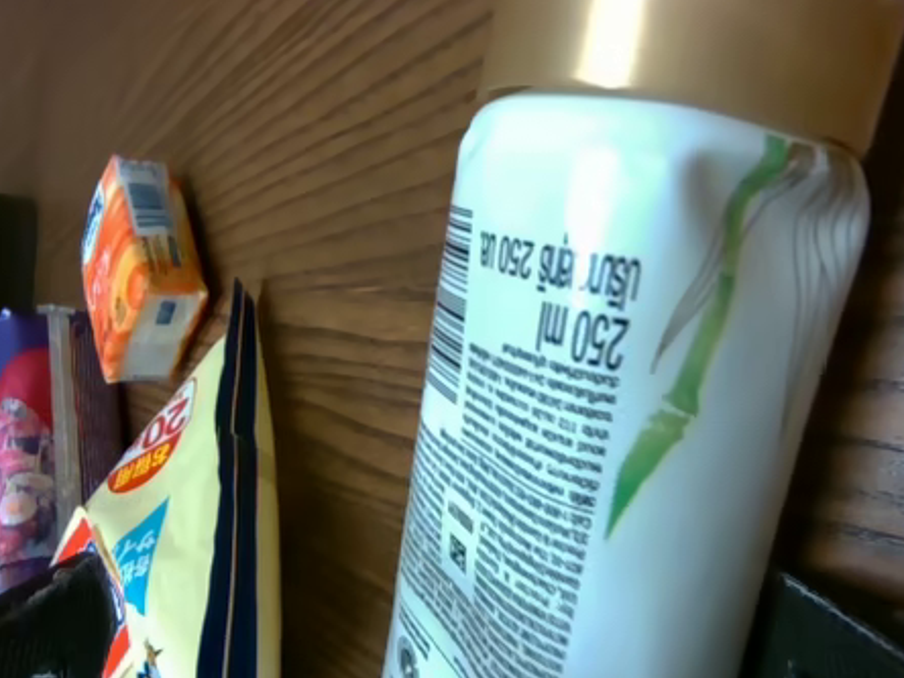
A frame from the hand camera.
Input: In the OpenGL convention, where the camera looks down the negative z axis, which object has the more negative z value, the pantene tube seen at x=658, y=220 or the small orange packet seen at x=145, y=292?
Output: The small orange packet.
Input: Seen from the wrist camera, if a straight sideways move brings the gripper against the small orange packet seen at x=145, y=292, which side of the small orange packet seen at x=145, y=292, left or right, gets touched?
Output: Right.
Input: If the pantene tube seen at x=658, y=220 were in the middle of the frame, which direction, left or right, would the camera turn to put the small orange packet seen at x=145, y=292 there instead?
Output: Left.
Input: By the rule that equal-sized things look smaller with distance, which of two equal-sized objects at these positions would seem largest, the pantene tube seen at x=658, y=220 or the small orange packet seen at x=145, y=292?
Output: The pantene tube.
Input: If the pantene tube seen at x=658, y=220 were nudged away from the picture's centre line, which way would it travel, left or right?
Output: Right.
